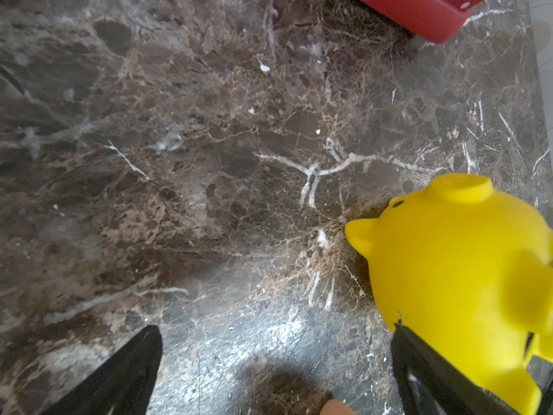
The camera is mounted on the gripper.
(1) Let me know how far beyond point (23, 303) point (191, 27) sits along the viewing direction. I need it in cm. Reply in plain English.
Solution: Relative to point (23, 303), point (191, 27) is further back by 4 cm.
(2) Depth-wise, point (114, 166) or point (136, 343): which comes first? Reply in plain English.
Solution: Checking point (114, 166) against point (136, 343), the one with less depth is point (136, 343).
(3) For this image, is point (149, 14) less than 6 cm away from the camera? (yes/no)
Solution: no
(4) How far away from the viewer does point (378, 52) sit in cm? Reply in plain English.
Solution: The distance from the camera to point (378, 52) is 22 cm.
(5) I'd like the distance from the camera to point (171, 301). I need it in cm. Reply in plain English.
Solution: By my estimate, point (171, 301) is 13 cm from the camera.
